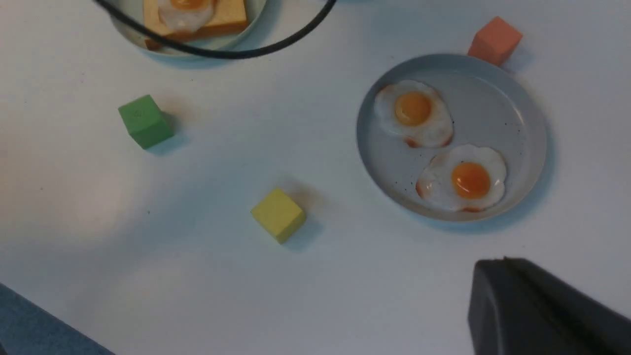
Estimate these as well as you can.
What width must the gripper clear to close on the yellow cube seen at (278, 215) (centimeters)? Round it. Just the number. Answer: 4
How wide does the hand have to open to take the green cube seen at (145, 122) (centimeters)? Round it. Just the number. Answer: 4
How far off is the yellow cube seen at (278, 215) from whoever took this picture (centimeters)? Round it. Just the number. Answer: 40
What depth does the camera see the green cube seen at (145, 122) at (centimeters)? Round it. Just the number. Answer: 43
